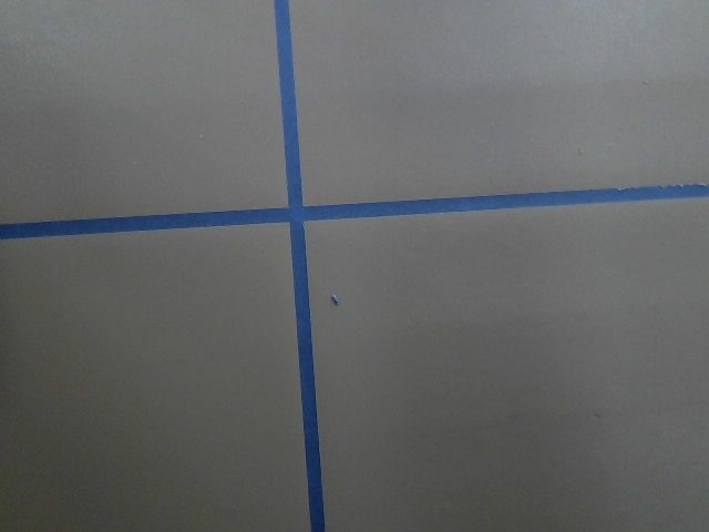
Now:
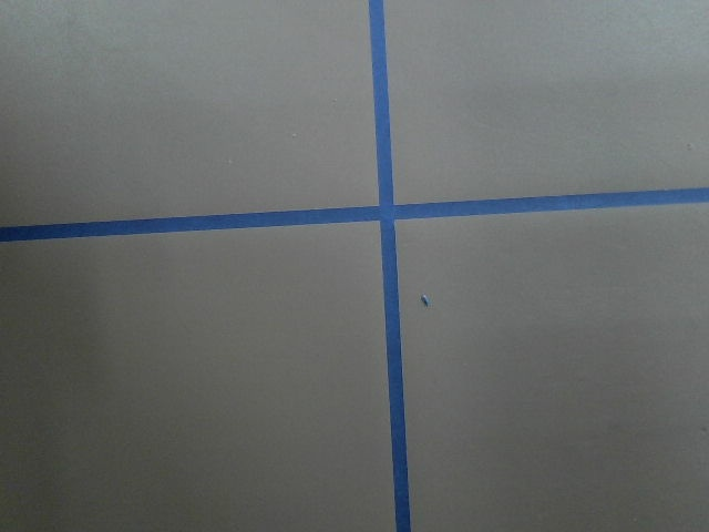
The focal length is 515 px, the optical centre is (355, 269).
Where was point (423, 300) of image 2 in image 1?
[333, 300]
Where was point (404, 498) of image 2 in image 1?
[318, 494]
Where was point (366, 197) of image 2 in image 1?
[275, 199]
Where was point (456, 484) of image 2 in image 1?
[368, 478]
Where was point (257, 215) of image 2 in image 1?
[165, 217]
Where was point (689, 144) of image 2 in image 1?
[580, 149]
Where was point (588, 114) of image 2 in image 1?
[487, 120]
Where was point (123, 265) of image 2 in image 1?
[23, 270]
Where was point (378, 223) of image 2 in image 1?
[288, 224]
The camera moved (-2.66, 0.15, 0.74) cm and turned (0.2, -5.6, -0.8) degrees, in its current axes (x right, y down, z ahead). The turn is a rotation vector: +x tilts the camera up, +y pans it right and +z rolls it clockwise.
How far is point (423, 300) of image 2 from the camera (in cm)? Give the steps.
Match in image 1: (333, 300)
Lens distortion: small
Without the rotation = (333, 300) rotated by (-0.2, 5.6, 0.8) degrees = (383, 302)
Disparity in x = 383 - 423 = -40 px
Pixels from centre = 383 - 355 = 28 px
Depth = (focal length * move right - pixels from centre * move ahead) / disparity = (515 * (-2.66) - 28 * 0.74) / (-40) = (-1369.9 - 20.72) / (-40) = -1390.62 / (-40) = 34.8 cm
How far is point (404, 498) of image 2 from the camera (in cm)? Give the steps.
Match in image 1: (318, 494)
Lens distortion: small
Without the rotation = (318, 494) rotated by (-0.2, 5.6, 0.8) degrees = (365, 495)
Disparity in x = 365 - 404 = -39 px
Pixels from centre = 365 - 355 = 10 px
Depth = (focal length * move right - pixels from centre * move ahead) / disparity = (515 * (-2.66) - 10 * 0.74) / (-39) = (-1369.9 - 7.4) / (-39) = -1377.3 / (-39) = 35.3 cm
